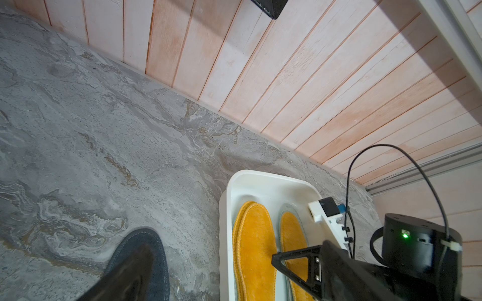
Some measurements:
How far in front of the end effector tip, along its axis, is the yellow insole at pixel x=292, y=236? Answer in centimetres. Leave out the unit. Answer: 17.5
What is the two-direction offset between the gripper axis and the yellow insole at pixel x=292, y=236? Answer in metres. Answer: 0.113 right, 0.209 down
